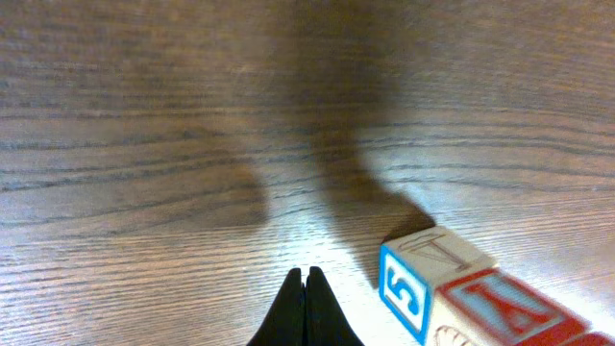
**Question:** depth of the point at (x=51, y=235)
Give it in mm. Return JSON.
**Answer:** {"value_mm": 84}

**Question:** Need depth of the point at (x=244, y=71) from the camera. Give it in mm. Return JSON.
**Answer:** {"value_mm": 87}

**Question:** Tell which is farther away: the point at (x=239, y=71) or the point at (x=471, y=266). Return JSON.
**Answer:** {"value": "point at (x=471, y=266)"}

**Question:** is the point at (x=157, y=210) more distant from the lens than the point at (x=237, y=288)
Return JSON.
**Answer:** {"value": false}

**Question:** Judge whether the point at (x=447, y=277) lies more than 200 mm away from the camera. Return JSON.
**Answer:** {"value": false}

